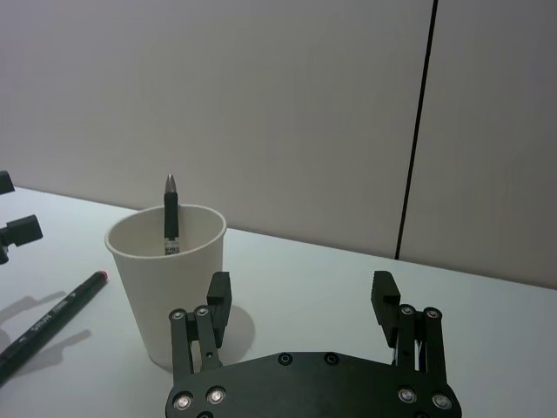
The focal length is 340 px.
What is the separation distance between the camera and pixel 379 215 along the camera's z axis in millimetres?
427

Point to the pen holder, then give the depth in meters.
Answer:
(166,292), 0.233 meters

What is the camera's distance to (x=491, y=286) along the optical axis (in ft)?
1.262

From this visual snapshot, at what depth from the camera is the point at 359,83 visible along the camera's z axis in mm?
376

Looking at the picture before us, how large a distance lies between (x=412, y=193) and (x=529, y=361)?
19.5cm

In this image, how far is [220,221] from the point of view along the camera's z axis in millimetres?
276

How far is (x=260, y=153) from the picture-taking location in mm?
454

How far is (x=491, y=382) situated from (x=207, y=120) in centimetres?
41.9

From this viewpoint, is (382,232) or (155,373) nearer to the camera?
(155,373)

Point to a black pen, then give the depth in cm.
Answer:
(171,213), 28.6 cm

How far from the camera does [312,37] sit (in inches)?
14.76

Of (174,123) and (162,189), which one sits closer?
(174,123)

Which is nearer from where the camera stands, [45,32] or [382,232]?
[382,232]

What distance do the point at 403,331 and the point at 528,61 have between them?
310 mm

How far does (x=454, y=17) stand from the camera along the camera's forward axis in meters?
0.321

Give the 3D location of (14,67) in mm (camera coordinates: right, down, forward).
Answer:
(-437, -233, 557)

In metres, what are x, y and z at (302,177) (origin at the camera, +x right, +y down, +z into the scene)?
(0.029, -0.042, 0.445)

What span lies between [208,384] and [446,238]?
372mm

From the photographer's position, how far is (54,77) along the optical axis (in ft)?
1.750
